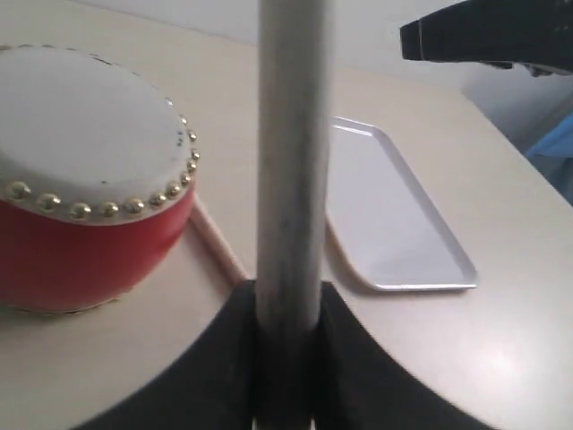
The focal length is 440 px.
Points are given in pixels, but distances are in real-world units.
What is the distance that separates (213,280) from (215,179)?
11.3cm

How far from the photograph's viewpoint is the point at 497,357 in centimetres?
44.1

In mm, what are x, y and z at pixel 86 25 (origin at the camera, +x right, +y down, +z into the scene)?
(-215, -183, 481)

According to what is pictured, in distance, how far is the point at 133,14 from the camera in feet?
1.77

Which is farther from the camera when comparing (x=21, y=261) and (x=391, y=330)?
(x=391, y=330)

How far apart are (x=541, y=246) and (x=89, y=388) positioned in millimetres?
658

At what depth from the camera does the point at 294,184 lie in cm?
7.7

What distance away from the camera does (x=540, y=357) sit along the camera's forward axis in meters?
0.48

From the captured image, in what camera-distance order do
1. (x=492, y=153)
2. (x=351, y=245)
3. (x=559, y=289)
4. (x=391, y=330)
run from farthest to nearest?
(x=492, y=153)
(x=559, y=289)
(x=351, y=245)
(x=391, y=330)

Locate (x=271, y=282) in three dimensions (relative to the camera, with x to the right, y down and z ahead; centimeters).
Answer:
(-0.3, 1.7, 8.4)

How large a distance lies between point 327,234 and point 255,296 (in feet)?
1.13

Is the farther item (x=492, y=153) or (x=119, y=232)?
(x=492, y=153)

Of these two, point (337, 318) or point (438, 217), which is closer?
point (337, 318)

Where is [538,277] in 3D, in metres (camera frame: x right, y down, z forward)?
(0.344, 0.111, 0.604)

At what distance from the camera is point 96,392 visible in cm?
24.7

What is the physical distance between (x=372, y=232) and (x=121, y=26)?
1.220ft

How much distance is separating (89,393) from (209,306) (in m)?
0.10

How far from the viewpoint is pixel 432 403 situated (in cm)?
6.6

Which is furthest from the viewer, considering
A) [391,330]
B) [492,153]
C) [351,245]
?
[492,153]

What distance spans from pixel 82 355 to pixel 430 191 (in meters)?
0.50

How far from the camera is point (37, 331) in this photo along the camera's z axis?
0.831 ft

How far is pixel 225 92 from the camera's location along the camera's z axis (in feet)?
1.74

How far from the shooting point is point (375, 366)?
0.252ft
